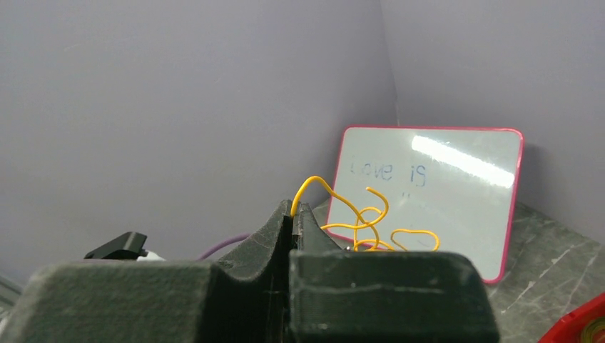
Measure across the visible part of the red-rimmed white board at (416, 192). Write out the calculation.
Actual span ≈ 41.1 cm
Edges: (334, 181), (513, 207)
Span in pixels = √((513 - 334)² + (207 - 181)²) = 181 px
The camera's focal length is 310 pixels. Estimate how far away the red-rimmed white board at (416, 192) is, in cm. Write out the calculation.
Distance = focal length × actual span / span in pixels = 310 × 41.1 / 181 = 70.4 cm
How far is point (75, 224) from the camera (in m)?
0.628
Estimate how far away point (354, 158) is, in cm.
81.8
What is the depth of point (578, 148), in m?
0.558
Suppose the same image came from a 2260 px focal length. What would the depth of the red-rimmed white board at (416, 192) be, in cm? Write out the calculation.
Distance = focal length × actual span / span in pixels = 2260 × 41.1 / 181 = 513.2 cm
